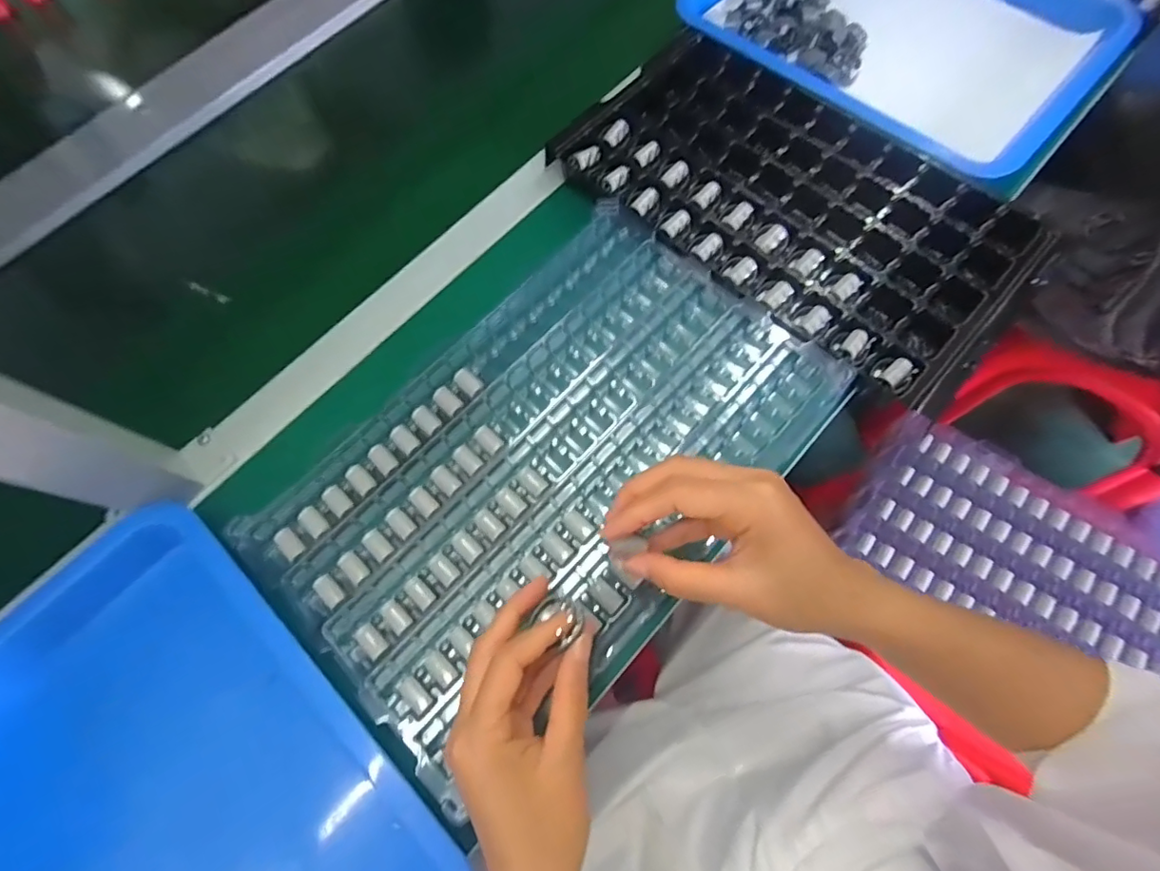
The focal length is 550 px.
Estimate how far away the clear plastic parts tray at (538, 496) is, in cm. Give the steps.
Edges: (338, 683), (769, 312)
Actual span ~ 38.1 cm
Apparent span = sqrt((769 - 338)**2 + (683 - 312)**2) = 569 px
Depth = focal length * actual span / apparent span = 550 * 38.1 / 569 = 36.8 cm
